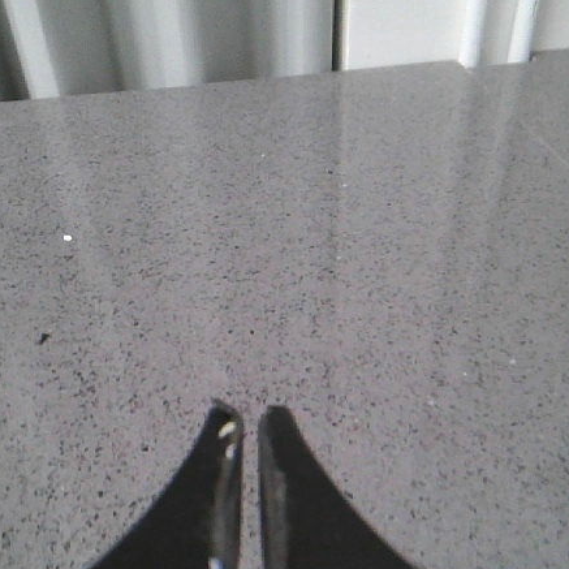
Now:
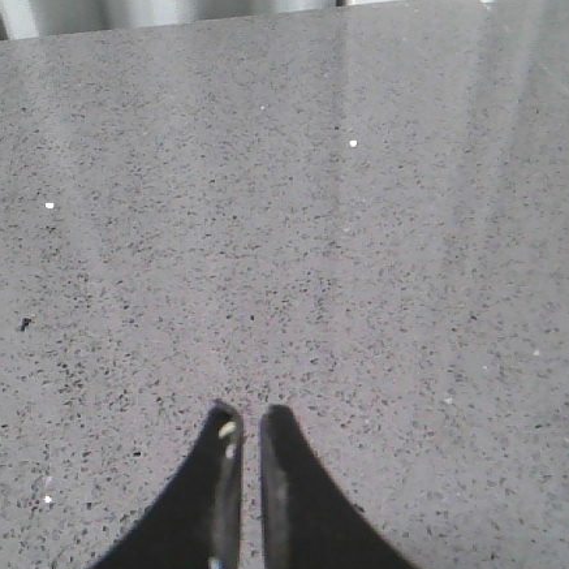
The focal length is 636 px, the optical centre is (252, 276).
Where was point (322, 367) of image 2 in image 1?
[315, 374]
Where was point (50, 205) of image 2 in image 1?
[67, 237]
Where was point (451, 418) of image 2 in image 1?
[433, 418]
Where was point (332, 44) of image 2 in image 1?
[327, 102]
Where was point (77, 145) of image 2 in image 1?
[93, 186]
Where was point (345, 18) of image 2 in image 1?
[339, 81]
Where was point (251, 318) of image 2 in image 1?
[251, 332]
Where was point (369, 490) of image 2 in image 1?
[358, 479]
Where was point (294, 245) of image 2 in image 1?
[291, 270]
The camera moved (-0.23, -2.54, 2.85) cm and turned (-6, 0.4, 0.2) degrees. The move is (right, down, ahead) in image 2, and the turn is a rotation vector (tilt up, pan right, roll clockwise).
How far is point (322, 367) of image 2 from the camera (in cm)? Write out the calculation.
Match in image 1: (315, 374)
Lens distortion: small
Corrected for the turn = (315, 374) rotated by (6, -0.4, -0.2) degrees = (310, 306)
Parallax in y = 306 - 367 = -61 px
Pixels from centre = 306 - 276 = 30 px
Depth = (focal length × move down - pixels from centre × move ahead) / parallax = (636 × (-2.54) - 30 × 2.85) / (-61) = (-1615.44 - 85.5) / (-61) = -1700.94 / (-61) = 27.9 cm
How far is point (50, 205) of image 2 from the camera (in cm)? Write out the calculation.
Match in image 1: (67, 237)
Lens distortion: small
Corrected for the turn = (67, 237) rotated by (6, -0.4, -0.2) degrees = (60, 170)
Parallax in y = 170 - 205 = -35 px
Pixels from centre = 170 - 276 = -106 px
Depth = (focal length × move down - pixels from centre × move ahead) / parallax = (636 × (-2.54) - (-106) × 2.85) / (-35) = (-1615.44 - (-302.1)) / (-35) = -1313.34 / (-35) = 37.5 cm
